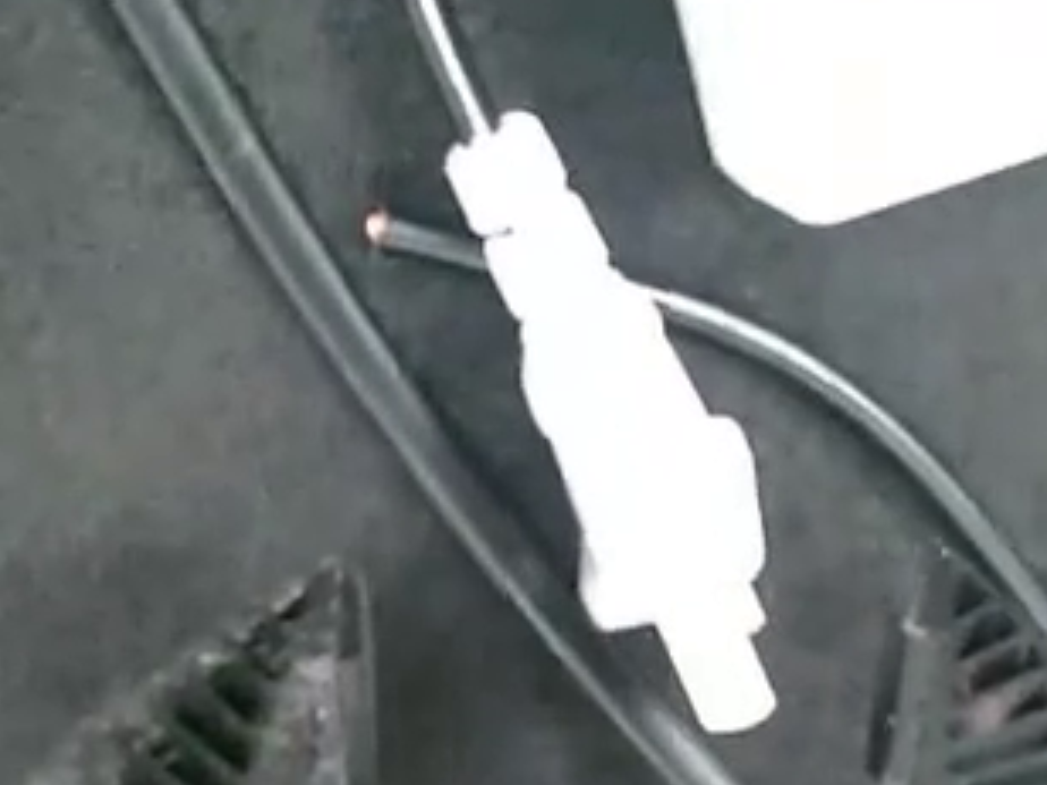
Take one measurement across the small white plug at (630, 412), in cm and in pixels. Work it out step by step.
True size ≈ 5.5 cm
Endpoints: (538, 120), (732, 733)
Size in the image = sqrt((732 - 538)^2 + (733 - 120)^2) = 643 px
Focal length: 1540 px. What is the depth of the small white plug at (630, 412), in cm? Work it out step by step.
Distance from the camera = focal length * true size / size in the image = 1540 * 5.5 / 643 = 13.2 cm
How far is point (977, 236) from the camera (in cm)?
13.9
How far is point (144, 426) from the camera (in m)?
0.13
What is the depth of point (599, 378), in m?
0.13
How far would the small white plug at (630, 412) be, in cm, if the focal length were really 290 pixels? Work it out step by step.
Distance from the camera = focal length * true size / size in the image = 290 * 5.5 / 643 = 2.5 cm
